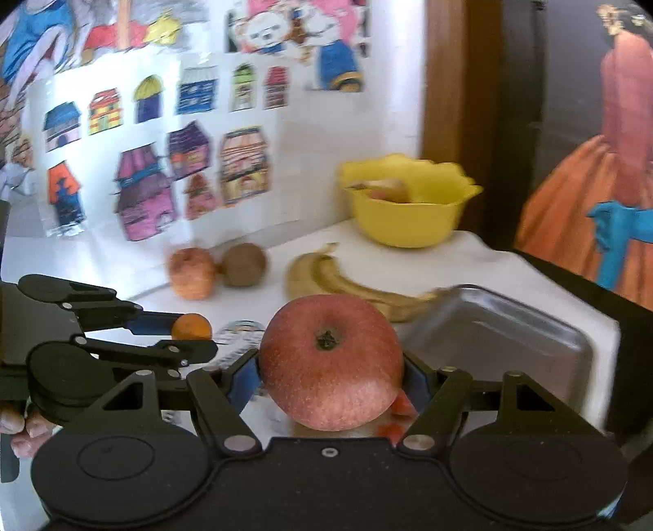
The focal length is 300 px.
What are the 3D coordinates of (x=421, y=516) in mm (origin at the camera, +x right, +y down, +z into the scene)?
(14, 36, 35)

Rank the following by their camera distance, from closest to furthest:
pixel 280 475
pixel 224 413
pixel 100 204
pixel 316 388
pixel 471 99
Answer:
pixel 280 475 → pixel 224 413 → pixel 316 388 → pixel 100 204 → pixel 471 99

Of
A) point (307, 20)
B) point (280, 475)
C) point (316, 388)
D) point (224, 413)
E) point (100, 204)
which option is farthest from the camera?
point (307, 20)

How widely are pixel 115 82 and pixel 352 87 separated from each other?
14.50 inches

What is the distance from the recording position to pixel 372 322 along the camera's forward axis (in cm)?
12.8

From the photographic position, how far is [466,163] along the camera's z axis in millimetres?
520

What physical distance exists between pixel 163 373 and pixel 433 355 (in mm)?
242

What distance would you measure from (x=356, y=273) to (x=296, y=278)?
0.336 ft

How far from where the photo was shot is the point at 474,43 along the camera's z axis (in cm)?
38.2

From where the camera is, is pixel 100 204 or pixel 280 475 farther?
pixel 100 204

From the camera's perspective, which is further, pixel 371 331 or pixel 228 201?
pixel 228 201

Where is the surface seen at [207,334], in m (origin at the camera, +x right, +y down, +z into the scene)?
(-0.089, 0.039, 0.206)

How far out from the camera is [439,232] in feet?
1.399

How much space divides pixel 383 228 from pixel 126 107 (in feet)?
1.234

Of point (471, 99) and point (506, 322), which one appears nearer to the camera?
point (506, 322)

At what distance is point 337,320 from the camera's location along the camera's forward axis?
12.8cm

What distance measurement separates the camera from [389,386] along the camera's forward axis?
0.115 m

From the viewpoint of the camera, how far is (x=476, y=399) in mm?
78

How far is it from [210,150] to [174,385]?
13.49 inches

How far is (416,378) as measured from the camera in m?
0.110

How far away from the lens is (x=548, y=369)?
0.248 metres

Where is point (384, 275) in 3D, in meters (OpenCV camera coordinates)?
(0.074, -0.008, 0.407)

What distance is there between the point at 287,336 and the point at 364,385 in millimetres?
37
